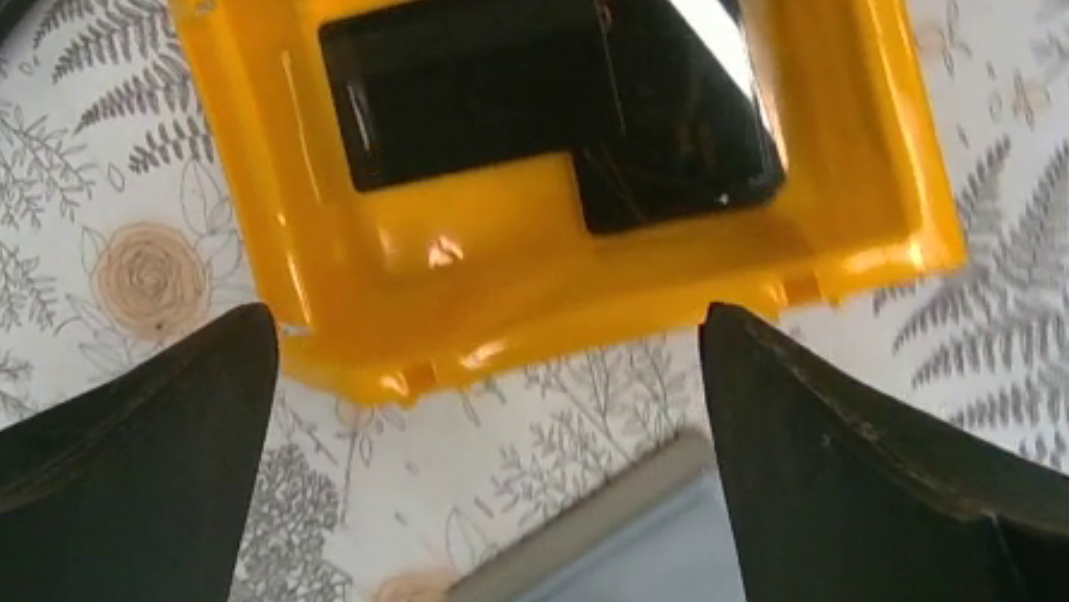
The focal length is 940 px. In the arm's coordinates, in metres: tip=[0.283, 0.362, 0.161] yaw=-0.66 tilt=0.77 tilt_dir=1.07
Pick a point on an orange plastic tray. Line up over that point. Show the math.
Orange plastic tray: pixel (411, 289)
Spot straight below the gripper: (557, 221)
Error right in the picture ≈ -0.045 m
Error up in the picture ≈ -0.022 m
Picture right, in the arm's axes = (cos(yaw), sin(yaw)) = (cos(-0.66), sin(-0.66)) = (0.790, -0.613)
Picture up, in the arm's axes = (-sin(yaw), cos(yaw)) = (0.613, 0.790)
Move = error right × picture right + error up × picture up = -0.045 × (0.790, -0.613) + (-0.022) × (0.613, 0.790) = (-0.049, 0.010) m
Goal = tip + move = (0.283, 0.362) + (-0.049, 0.010) = (0.234, 0.372) m
Distance to move = √((-0.049)² + 0.010²) = 0.050 m
Lined up to begin with (within 0.02 m)? 0.050 ≥ 0.02, so no
